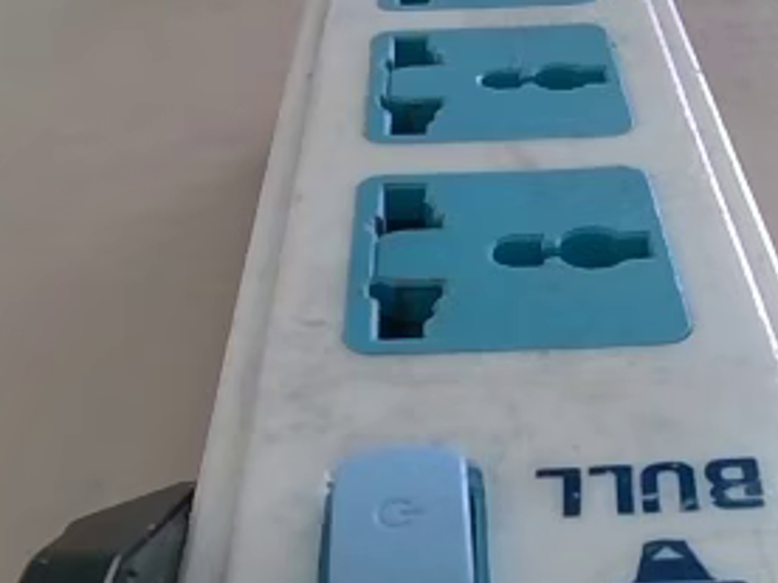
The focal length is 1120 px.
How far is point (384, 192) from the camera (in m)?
0.13
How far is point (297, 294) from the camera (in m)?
0.11
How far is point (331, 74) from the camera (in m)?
0.15
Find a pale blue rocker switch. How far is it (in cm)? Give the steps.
Location: (407, 547)
Opposite edges: (322, 549), (480, 549)
Size in pixels = 480 − 322 = 158 px
True size ≈ 1.2 cm
Distance = focal length × true size ÷ size in pixels = 1120 × 1.2 ÷ 158 = 8.5 cm
